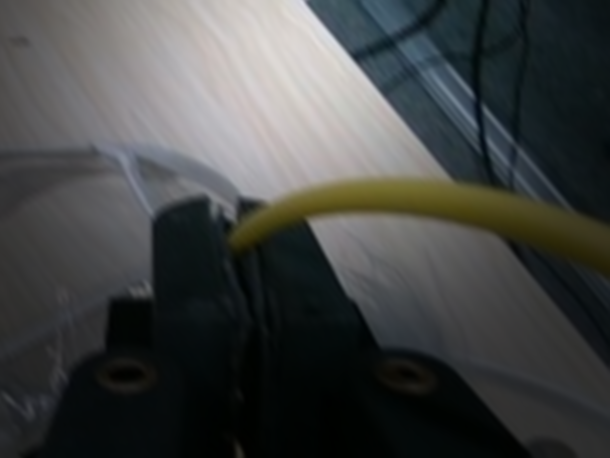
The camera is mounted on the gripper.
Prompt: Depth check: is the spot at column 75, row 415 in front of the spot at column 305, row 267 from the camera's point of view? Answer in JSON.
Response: {"estimate": true}

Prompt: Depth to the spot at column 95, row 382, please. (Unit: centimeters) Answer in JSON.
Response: {"estimate_cm": 7.0}

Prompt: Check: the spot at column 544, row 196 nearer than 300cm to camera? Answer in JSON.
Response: {"estimate": true}

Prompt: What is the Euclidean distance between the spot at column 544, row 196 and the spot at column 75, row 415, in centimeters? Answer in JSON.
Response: {"estimate_cm": 138.9}

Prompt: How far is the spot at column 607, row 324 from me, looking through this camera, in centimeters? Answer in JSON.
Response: {"estimate_cm": 131.9}

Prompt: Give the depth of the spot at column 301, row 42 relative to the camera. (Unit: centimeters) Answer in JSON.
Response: {"estimate_cm": 57.7}

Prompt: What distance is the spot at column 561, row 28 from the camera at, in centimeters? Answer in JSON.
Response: {"estimate_cm": 158.5}

